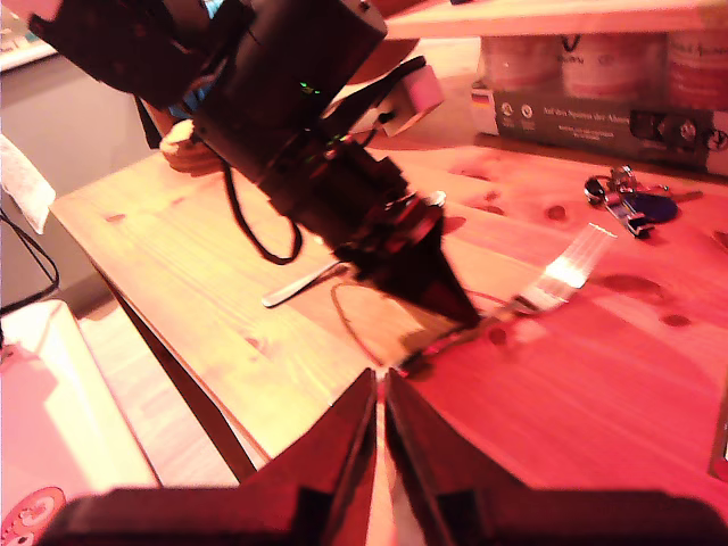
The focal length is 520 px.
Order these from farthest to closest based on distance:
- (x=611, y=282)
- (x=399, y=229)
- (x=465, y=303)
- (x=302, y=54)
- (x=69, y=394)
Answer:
1. (x=69, y=394)
2. (x=611, y=282)
3. (x=465, y=303)
4. (x=399, y=229)
5. (x=302, y=54)

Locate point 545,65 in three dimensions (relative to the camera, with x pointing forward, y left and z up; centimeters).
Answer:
(51.9, -17.4, 20.8)

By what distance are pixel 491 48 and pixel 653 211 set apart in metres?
0.255

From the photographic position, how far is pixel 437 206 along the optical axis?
294 mm

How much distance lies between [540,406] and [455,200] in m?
0.263

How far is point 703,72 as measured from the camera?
39.9 cm

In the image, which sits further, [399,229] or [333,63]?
[399,229]

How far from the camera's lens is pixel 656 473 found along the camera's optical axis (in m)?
0.244

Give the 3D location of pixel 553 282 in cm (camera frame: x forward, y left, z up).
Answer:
(37.2, -13.1, -0.7)

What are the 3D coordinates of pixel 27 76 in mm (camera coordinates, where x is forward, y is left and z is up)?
(1761, 1166, 668)

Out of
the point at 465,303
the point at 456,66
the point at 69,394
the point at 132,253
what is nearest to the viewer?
the point at 465,303

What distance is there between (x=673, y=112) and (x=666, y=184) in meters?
0.060

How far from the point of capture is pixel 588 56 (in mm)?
468

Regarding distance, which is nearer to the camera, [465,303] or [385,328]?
[465,303]

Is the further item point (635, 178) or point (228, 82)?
point (635, 178)

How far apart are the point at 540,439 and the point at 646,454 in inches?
1.93

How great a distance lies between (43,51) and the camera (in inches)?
68.67

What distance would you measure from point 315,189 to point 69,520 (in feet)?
0.807

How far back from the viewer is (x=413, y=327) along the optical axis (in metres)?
0.369

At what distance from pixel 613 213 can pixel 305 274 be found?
26.4 cm

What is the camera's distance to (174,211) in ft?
2.207

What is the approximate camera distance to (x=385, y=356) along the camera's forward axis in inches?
13.86

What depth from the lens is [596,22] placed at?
1.327ft
